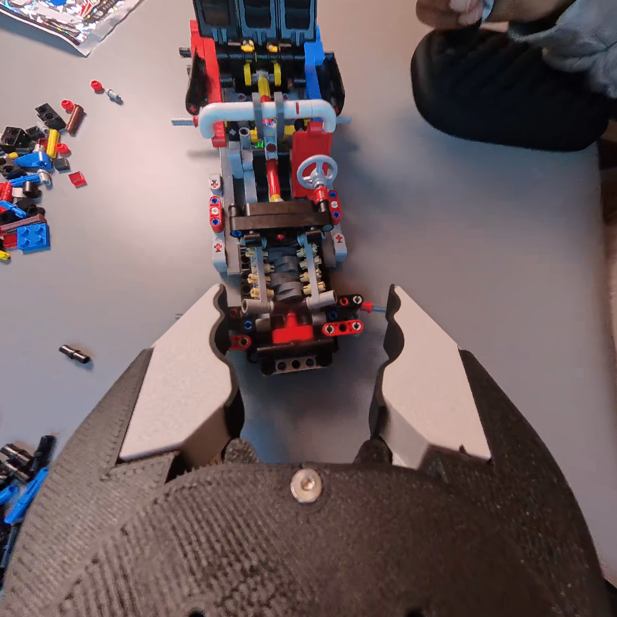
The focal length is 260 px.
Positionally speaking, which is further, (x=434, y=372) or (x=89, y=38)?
(x=89, y=38)

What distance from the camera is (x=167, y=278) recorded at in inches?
6.83

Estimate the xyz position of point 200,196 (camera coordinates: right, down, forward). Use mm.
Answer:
(-81, -84, 193)

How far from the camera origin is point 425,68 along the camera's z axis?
23.6 cm

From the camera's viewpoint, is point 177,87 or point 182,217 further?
point 177,87

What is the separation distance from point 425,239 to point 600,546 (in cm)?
21.7

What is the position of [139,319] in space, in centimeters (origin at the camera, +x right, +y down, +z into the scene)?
(-10.7, 0.7, 16.4)

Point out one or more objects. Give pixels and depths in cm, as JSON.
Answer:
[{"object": "grey steering wheel", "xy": [316, 170], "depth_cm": 14.6}, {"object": "part-built lego car chassis", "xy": [277, 217], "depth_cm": 13.6}, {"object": "lone black pin", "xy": [75, 353], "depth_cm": 14.9}, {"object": "grey table", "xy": [467, 267], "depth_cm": 20.0}]

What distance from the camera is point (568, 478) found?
0.16 meters

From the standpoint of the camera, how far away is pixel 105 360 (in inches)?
6.12

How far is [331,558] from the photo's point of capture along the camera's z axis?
0.04 metres

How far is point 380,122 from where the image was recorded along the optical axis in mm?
232

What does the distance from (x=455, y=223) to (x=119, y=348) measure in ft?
0.85

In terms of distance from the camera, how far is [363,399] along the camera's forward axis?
165mm

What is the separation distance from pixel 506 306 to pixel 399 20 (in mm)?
318

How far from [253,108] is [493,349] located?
0.21 m

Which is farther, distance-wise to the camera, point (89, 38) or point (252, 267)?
point (89, 38)

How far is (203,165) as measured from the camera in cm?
20.1
